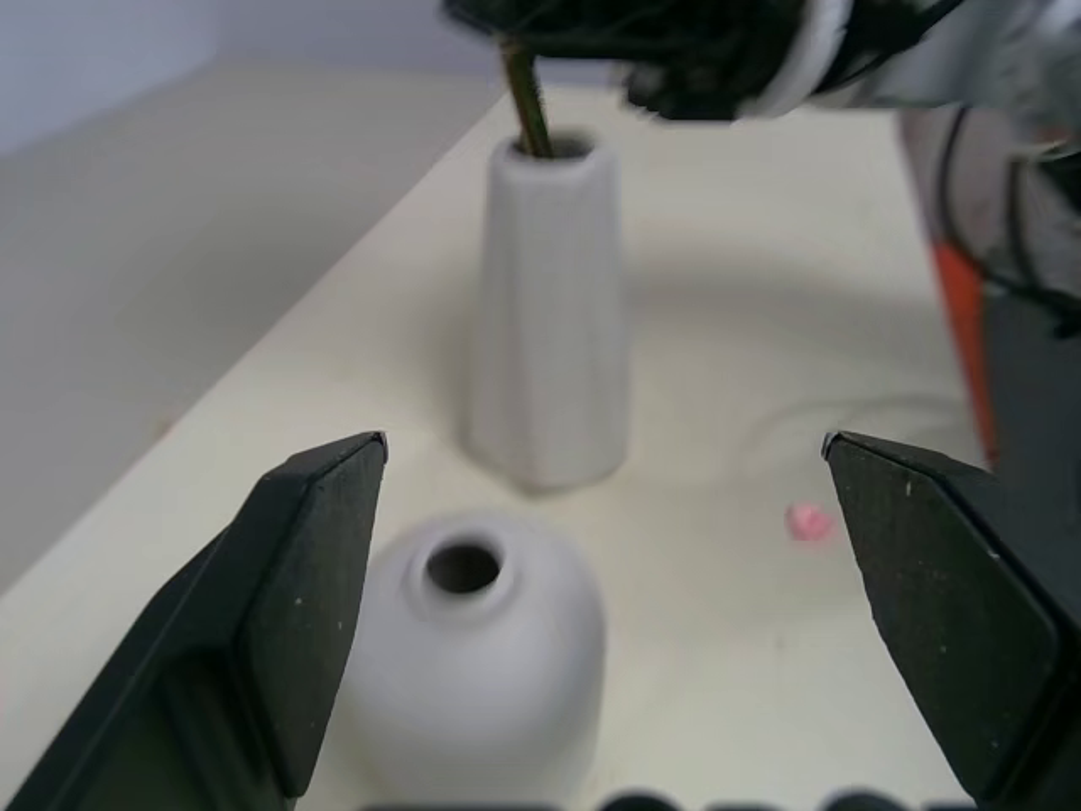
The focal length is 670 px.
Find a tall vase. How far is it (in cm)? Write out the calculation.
Position in the image: (549, 421)
Edges: (546, 489), (555, 138)
Size in pixels = √((555 - 546)² + (489 - 138)²) = 351 px
Physical size ≈ 14.0 cm
Depth = focal length × physical size / size in pixels = 670 × 14.0 / 351 = 26.7 cm
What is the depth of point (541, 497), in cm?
29.6
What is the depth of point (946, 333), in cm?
38.1
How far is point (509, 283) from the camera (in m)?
0.240
